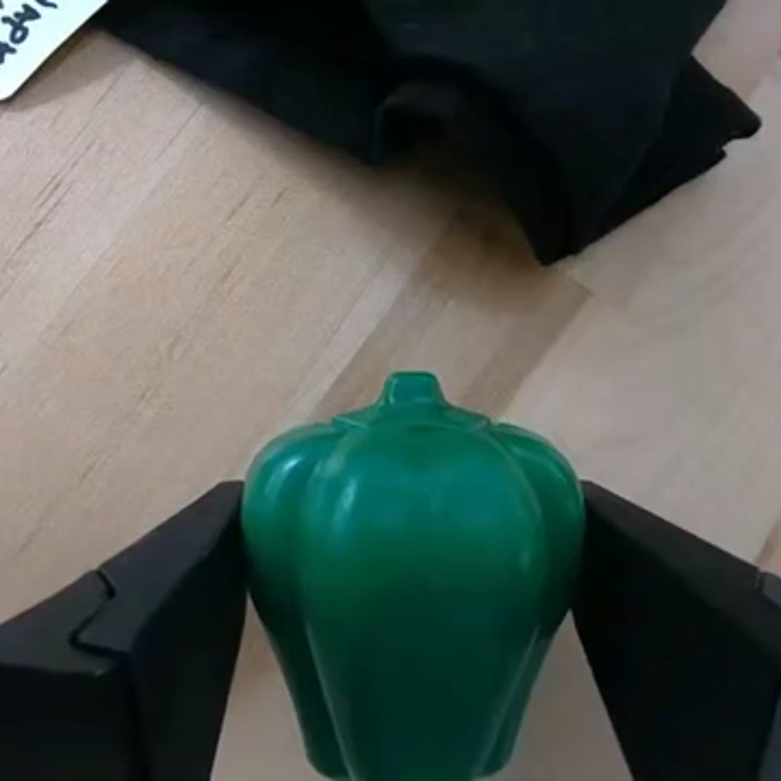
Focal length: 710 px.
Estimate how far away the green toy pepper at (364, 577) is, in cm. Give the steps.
Real size ≈ 4.1 cm
Edges: (252, 577), (573, 577)
Apparent size = 573 - 252 = 321 px
Distance from the camera = focal length * real size / apparent size = 710 * 4.1 / 321 = 9.1 cm
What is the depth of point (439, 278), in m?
0.135
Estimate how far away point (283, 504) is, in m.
0.090
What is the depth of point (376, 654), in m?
0.084
